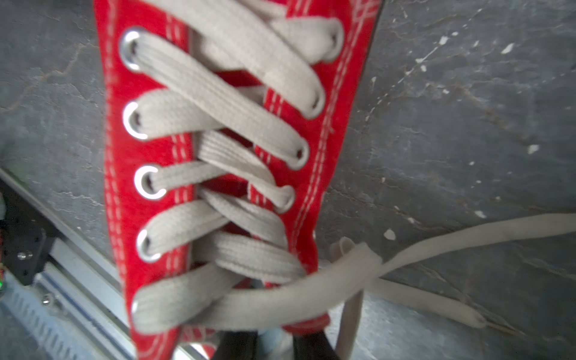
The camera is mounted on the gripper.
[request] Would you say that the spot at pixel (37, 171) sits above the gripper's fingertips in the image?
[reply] Yes
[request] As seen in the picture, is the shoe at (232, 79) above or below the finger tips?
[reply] Above
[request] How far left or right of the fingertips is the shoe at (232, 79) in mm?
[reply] Left: 14 millimeters
